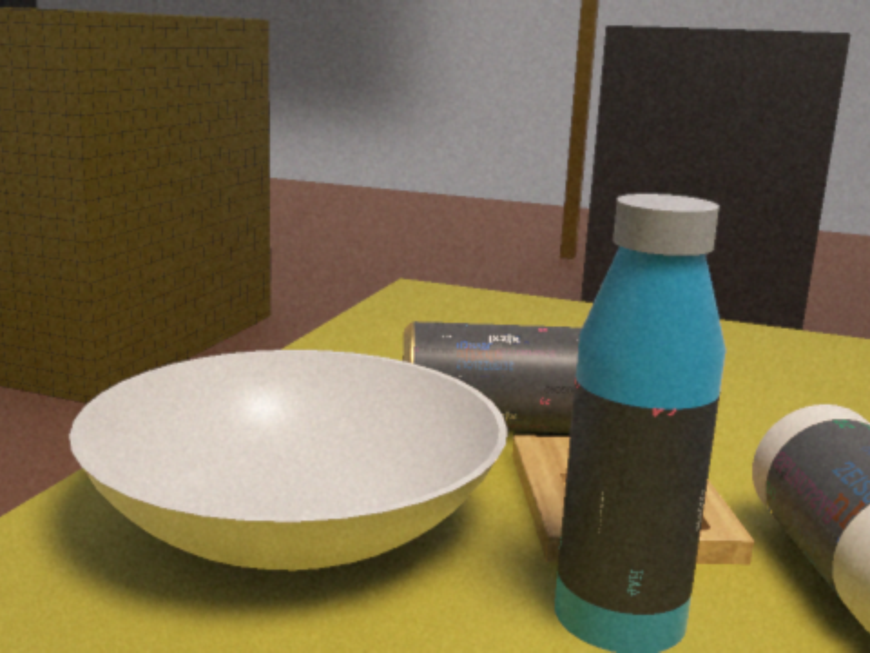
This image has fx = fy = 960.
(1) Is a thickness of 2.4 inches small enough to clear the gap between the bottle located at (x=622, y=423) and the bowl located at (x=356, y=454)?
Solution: nope
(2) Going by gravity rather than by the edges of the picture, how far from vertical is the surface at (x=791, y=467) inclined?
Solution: approximately 26°
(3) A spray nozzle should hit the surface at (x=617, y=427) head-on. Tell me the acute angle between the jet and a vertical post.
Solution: approximately 90°
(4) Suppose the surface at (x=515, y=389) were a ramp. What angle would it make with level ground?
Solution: approximately 82°
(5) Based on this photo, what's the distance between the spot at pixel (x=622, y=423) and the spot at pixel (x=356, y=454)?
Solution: approximately 6.7 inches
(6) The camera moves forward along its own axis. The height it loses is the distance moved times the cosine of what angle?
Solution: approximately 73°
